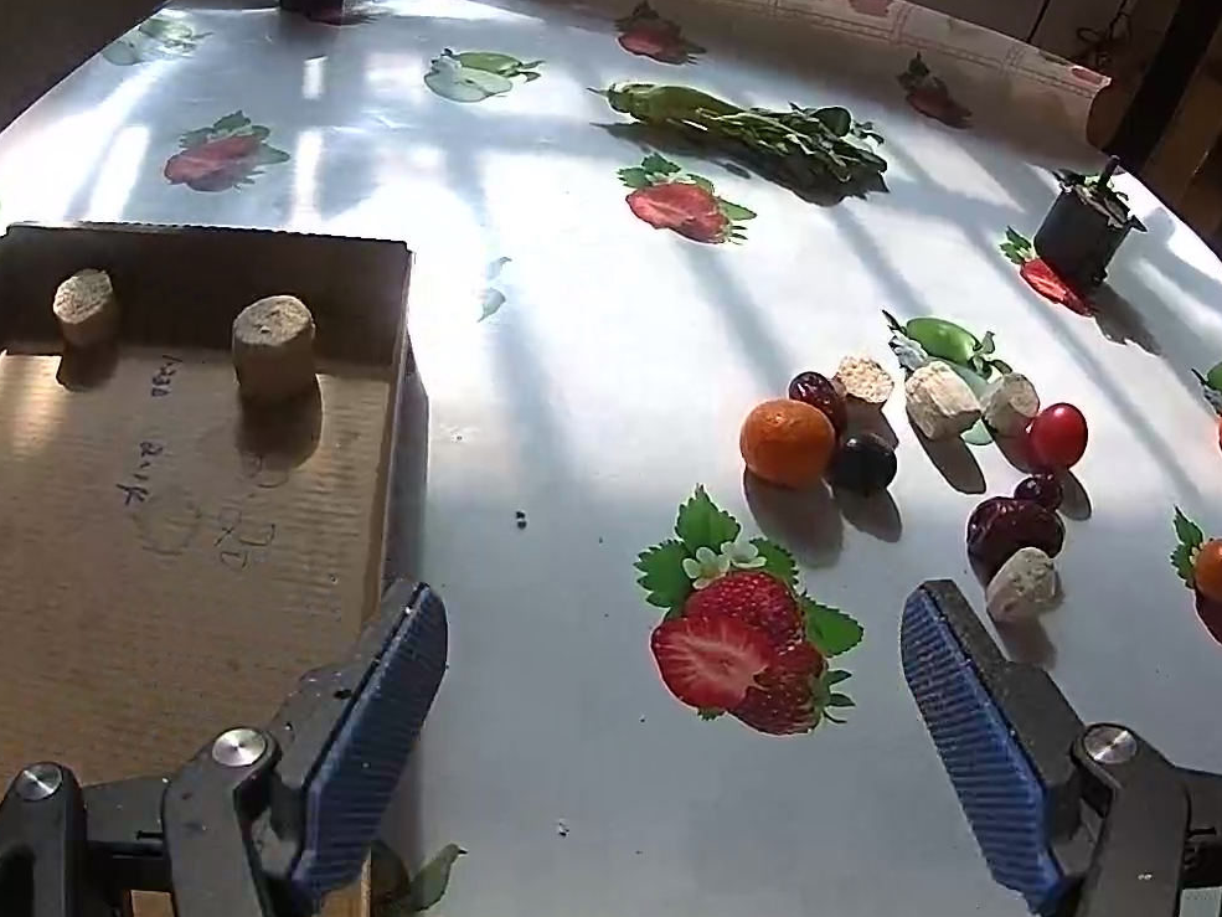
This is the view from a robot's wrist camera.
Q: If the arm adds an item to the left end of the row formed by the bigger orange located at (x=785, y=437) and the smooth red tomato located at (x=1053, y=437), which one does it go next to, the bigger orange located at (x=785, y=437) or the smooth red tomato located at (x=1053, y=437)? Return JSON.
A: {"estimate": "the bigger orange"}
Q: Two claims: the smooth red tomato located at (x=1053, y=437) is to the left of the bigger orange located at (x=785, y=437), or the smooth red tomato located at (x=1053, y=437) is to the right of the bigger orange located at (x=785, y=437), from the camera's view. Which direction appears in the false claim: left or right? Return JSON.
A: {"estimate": "left"}
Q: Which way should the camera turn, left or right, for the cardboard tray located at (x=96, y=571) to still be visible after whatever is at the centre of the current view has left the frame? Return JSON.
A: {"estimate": "left"}
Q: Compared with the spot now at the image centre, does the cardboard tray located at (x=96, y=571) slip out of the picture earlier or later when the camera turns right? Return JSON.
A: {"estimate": "earlier"}
